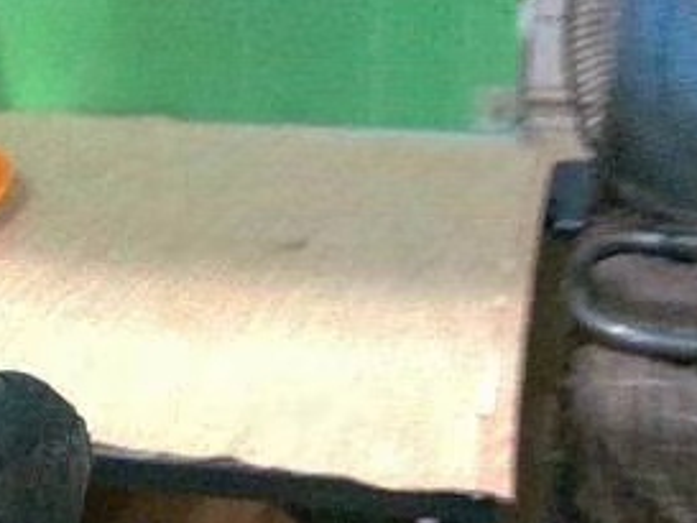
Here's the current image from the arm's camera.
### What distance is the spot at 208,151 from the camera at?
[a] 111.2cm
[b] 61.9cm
b

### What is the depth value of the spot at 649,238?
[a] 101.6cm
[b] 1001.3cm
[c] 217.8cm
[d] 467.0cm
a

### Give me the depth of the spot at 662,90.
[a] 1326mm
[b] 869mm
b

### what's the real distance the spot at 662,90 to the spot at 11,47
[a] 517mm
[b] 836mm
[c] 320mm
a

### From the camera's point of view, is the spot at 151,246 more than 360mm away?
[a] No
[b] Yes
b

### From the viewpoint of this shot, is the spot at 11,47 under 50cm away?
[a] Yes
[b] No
b

